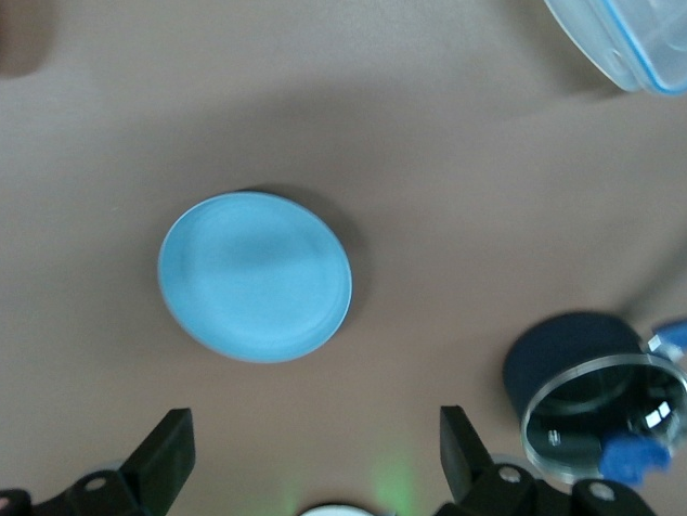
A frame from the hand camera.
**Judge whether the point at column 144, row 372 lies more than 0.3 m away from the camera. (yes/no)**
yes

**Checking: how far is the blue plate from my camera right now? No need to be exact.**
About 0.45 m from the camera.

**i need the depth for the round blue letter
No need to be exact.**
I don't see a round blue letter.

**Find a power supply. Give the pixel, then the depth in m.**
I can't spot any power supply.

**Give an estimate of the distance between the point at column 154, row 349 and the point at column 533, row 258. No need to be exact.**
Somewhere around 0.44 m.

